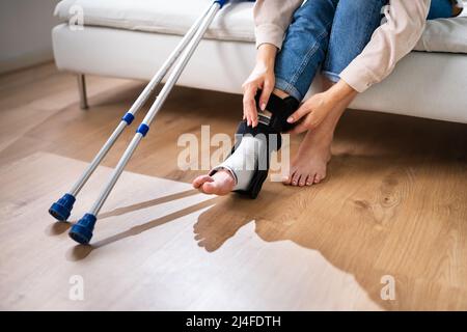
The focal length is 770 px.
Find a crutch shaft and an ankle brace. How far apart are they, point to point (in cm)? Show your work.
Crutch shaft: at (126, 121), depth ≈ 191.2 cm
Ankle brace: at (258, 145), depth ≈ 190.4 cm
Difference in the image plane ≈ 33.6 cm
Depth difference = 191.2 - 190.4 = 0.8 cm
Distance = sqrt(difference in the image plane^2 + depth difference^2) = sqrt(33.6^2 + 0.8^2) = 33.6 cm
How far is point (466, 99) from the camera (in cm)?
199.3
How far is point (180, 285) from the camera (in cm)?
162.4
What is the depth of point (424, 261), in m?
1.691
